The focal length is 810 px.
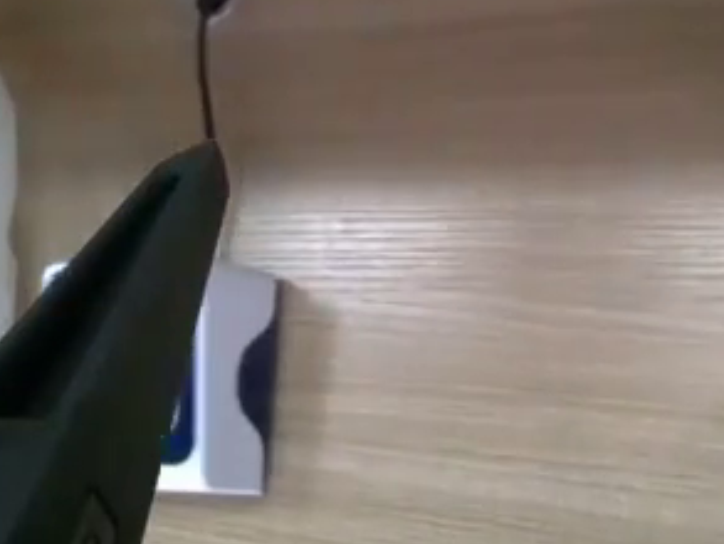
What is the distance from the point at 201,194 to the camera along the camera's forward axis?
115 mm

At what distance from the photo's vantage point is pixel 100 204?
509 mm

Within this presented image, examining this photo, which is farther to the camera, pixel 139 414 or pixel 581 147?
pixel 581 147

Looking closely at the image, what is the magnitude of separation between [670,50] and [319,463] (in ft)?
0.90

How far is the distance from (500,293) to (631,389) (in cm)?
7.8

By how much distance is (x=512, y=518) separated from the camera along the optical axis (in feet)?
1.23

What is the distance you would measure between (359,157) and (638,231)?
0.16 meters

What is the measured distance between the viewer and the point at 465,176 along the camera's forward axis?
0.42 meters

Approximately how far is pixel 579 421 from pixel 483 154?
144 mm

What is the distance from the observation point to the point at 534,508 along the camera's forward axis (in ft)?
1.22

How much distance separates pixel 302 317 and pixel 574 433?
15.5 cm

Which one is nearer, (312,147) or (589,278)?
(589,278)

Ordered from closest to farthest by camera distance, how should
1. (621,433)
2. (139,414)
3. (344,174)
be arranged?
1. (139,414)
2. (621,433)
3. (344,174)

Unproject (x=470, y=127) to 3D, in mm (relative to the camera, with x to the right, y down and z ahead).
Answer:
(59, -77, 422)

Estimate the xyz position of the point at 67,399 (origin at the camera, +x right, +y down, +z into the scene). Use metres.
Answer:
(-0.028, 0.012, 0.083)

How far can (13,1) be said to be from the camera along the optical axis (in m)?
0.58

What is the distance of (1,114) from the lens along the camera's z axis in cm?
50.9

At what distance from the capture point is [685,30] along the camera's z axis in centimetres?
38.6

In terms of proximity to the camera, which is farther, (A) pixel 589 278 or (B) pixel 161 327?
(A) pixel 589 278

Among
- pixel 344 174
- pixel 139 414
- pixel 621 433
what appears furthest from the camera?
pixel 344 174

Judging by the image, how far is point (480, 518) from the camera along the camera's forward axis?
38.0cm

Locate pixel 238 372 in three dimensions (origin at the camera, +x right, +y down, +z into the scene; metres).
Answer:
(-0.058, 0.048, 0.411)

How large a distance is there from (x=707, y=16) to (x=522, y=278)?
16.5cm
